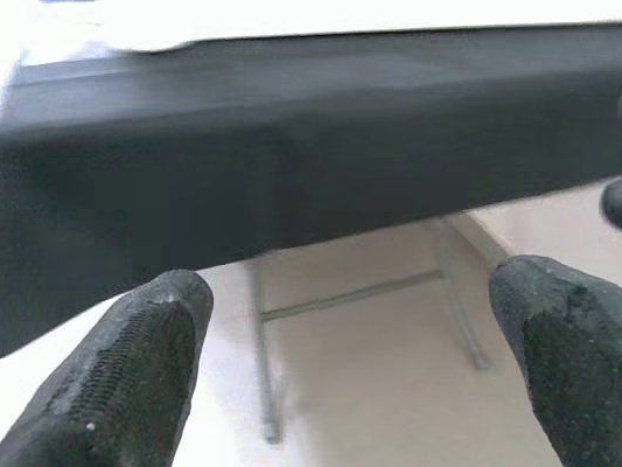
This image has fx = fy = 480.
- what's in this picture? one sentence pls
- A wrist-camera view, with two dark gripper fingers at the edges, of what looks like a table with a dark cover along its edge and thin metal legs standing on a pale floor.
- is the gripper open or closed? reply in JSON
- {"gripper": "open"}
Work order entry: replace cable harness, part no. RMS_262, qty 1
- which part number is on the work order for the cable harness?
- The part number is RMS_262.
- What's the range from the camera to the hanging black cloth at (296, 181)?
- About 33.6 centimetres
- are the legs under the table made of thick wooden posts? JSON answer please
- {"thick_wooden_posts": false, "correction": "the legs are thin grey metal-looking tubes joined by a crossbar"}
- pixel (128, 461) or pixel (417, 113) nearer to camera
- Pixel (128, 461)
